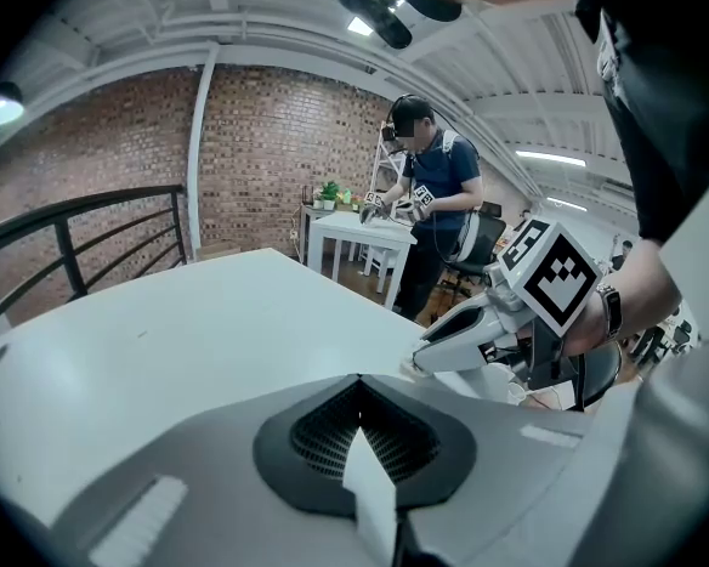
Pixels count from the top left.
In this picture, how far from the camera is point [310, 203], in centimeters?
203.7
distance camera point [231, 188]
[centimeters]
174.9
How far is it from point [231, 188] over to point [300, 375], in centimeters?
237.5
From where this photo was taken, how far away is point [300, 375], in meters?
0.178
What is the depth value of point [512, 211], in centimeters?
444.6
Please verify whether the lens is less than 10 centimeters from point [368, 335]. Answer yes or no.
No.
